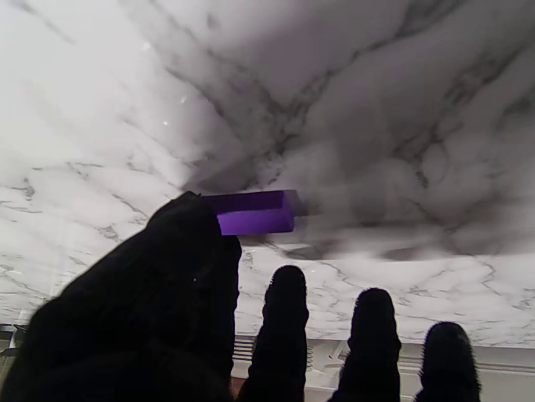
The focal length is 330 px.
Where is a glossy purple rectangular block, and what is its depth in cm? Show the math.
Location: (254, 213)
Opposite edges: (250, 192), (254, 235)
Apparent size = sqrt((254 - 250)^2 + (235 - 192)^2) = 43 px
Actual size ≈ 1.5 cm
Depth = focal length * actual size / apparent size = 330 * 1.5 / 43 = 11.5 cm
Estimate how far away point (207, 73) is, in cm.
6.9
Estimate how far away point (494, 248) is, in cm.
14.2
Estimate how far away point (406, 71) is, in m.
0.066
